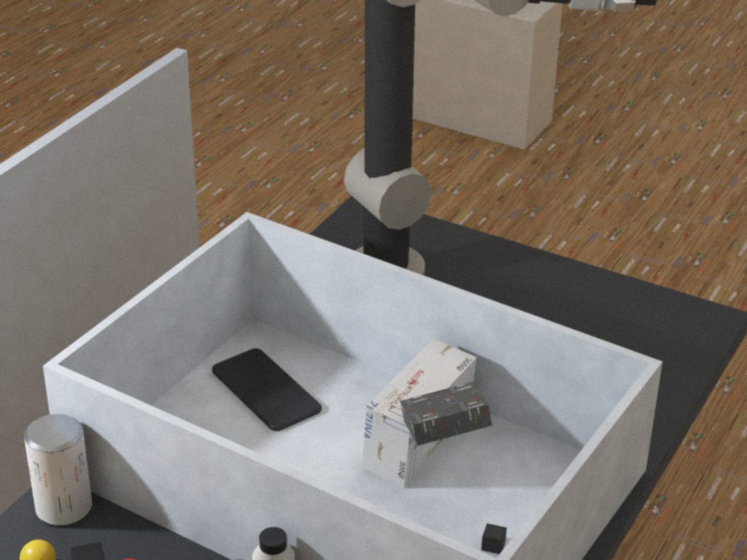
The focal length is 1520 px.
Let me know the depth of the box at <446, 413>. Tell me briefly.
1.72 m or so.
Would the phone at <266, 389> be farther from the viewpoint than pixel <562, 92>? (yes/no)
no
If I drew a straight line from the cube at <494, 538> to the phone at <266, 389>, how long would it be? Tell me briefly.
Straight line: 0.40 m.
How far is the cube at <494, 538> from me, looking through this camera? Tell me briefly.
Depth: 1.74 m.
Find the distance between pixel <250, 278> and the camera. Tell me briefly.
About 2.08 m from the camera.
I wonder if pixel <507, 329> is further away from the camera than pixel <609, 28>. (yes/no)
no
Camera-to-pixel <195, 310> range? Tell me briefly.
The camera is 1.98 m from pixel <195, 310>.
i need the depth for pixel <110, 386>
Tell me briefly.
Looks like 1.87 m.
